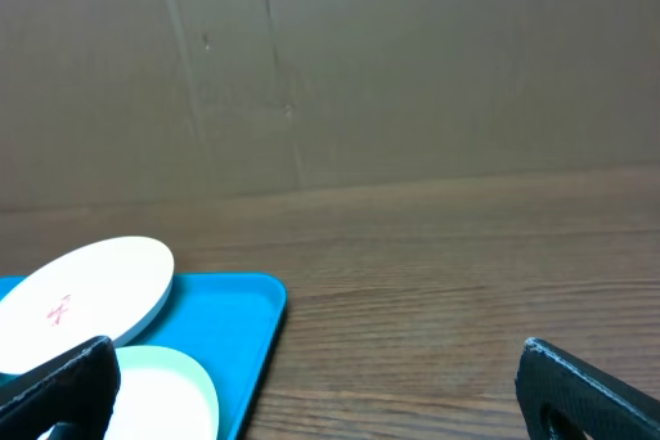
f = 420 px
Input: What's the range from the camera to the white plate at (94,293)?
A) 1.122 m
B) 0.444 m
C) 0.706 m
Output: B
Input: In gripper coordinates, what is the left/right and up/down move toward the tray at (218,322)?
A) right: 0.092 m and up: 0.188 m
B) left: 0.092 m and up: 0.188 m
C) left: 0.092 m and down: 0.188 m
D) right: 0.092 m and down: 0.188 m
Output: C
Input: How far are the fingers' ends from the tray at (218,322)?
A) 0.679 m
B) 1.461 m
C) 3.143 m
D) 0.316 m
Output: D
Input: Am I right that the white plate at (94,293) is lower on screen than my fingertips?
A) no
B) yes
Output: A
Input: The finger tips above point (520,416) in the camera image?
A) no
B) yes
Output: B
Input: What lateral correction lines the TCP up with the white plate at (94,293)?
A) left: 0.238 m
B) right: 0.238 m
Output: A
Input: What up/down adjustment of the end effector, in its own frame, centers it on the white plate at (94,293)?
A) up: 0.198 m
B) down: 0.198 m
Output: B
